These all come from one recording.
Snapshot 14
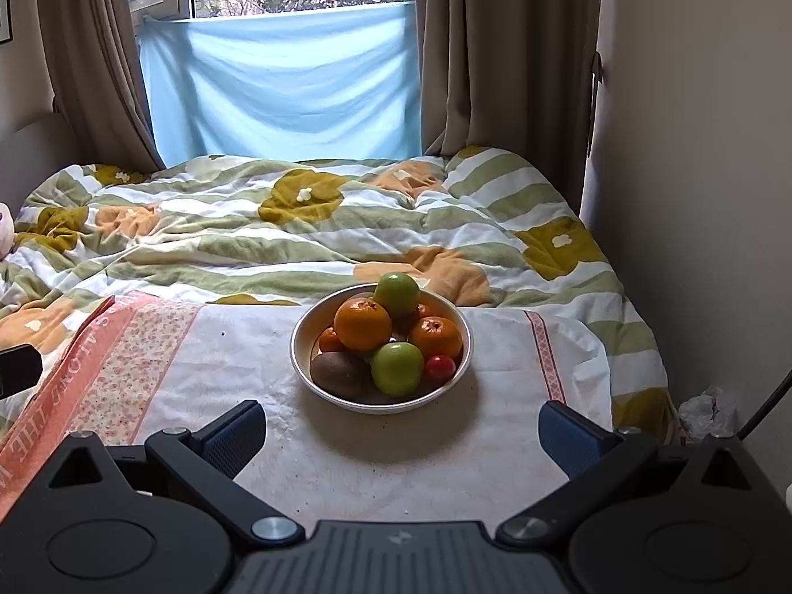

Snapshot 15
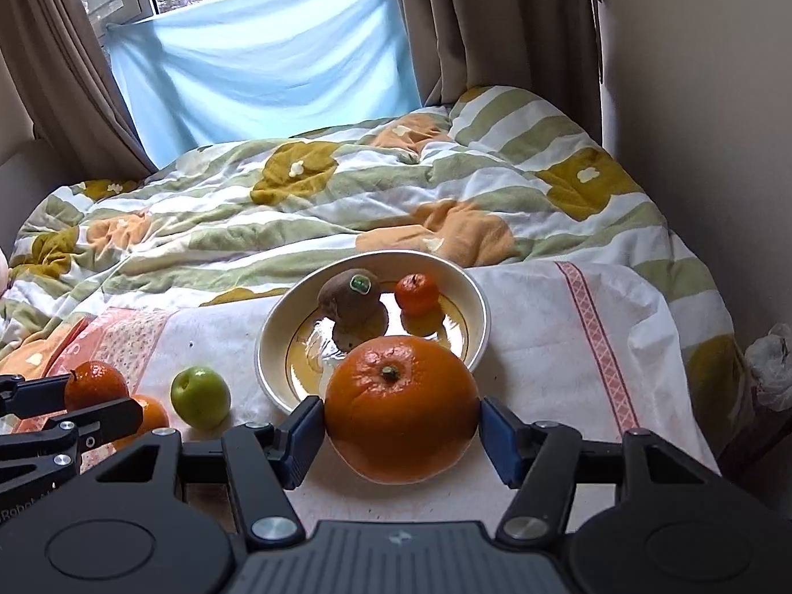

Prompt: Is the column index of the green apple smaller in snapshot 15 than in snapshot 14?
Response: yes

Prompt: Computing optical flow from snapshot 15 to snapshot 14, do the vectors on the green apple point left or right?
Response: right

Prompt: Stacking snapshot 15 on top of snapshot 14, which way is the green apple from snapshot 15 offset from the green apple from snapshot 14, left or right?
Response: left

